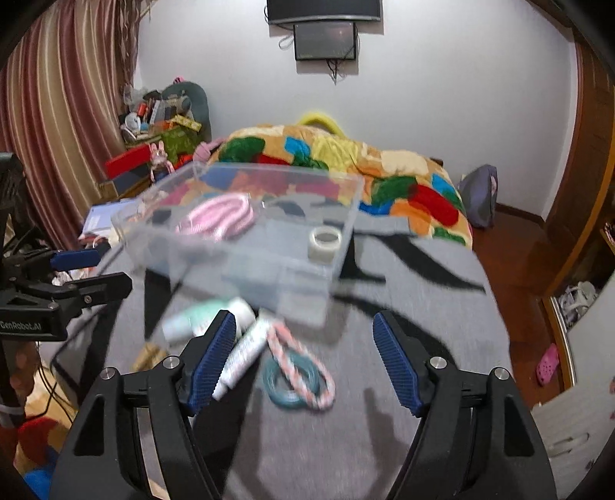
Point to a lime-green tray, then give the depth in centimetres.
I can't answer that: there isn't a lime-green tray in the photo.
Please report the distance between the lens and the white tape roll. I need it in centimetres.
25.6 cm
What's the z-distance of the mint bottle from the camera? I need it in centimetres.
18.8 cm
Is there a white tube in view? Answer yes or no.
yes
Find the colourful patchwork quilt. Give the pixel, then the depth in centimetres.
(x=346, y=162), 79.1 cm
